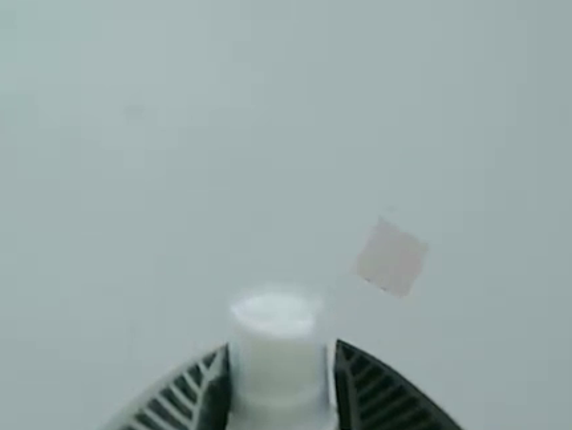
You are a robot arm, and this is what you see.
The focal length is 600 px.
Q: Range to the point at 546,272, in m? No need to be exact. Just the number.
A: 0.56
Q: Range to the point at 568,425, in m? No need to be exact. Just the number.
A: 0.56
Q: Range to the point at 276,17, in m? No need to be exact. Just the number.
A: 0.51
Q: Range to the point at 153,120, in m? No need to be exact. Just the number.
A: 0.48
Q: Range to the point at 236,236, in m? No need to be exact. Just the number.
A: 0.50
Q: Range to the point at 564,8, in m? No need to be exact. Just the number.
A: 0.56
